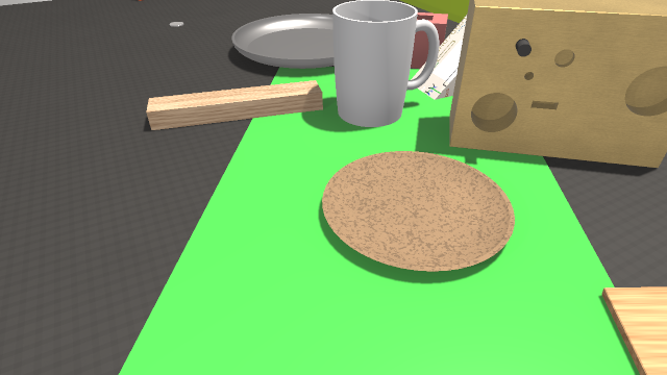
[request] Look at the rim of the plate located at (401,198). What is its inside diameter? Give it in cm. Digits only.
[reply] 12.9
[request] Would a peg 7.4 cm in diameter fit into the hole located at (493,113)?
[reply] Nope
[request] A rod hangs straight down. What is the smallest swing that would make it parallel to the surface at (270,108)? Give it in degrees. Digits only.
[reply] 0
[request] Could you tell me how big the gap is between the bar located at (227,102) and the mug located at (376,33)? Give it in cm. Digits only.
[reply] 1.4
